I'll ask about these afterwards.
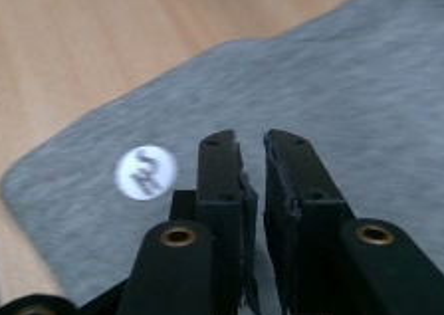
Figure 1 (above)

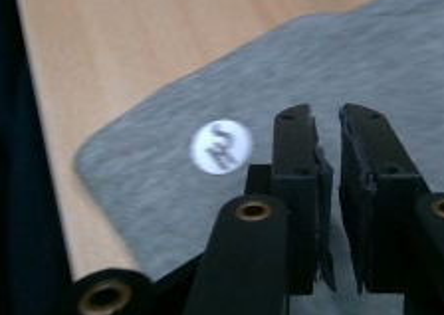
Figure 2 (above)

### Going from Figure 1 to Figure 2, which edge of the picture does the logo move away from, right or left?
left

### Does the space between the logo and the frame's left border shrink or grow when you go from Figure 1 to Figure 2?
grow

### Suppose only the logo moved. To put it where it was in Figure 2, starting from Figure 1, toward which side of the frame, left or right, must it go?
right

